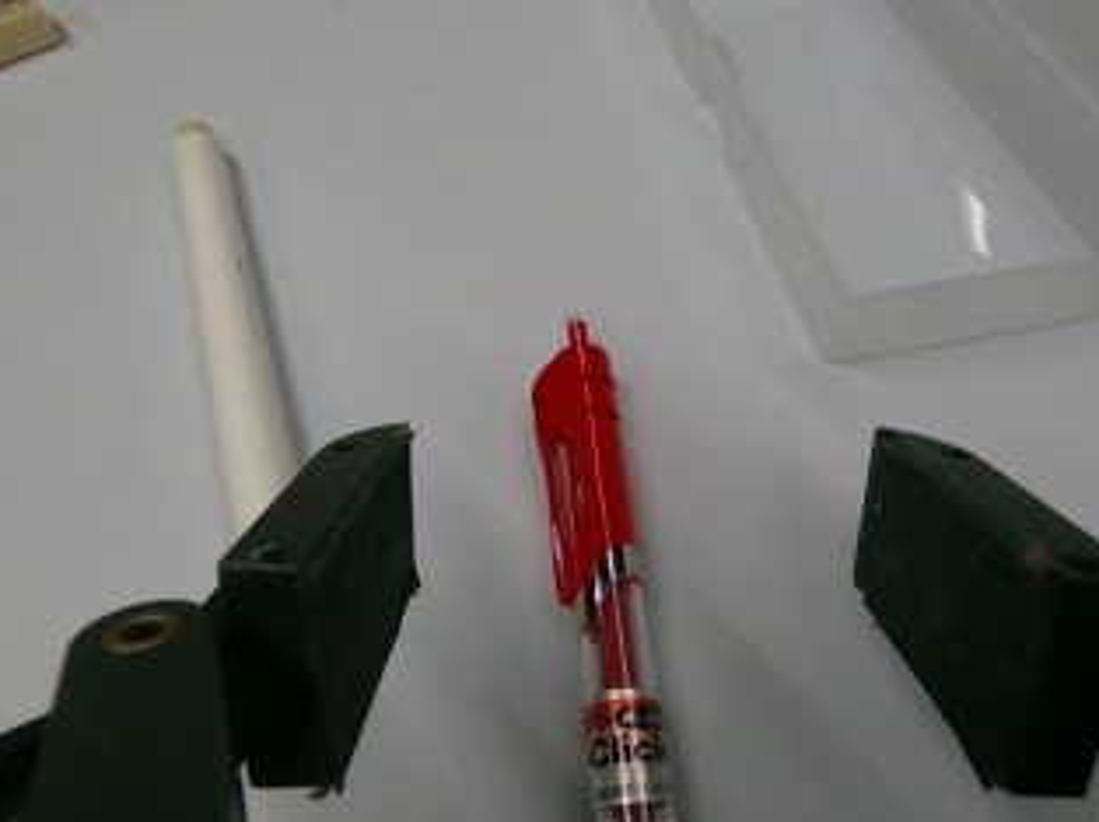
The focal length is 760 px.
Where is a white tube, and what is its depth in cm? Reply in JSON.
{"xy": [257, 449], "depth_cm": 14.4}
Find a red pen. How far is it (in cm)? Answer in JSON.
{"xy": [596, 557], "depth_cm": 12.3}
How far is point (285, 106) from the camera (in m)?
0.221
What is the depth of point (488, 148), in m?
0.202
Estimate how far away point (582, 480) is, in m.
0.131
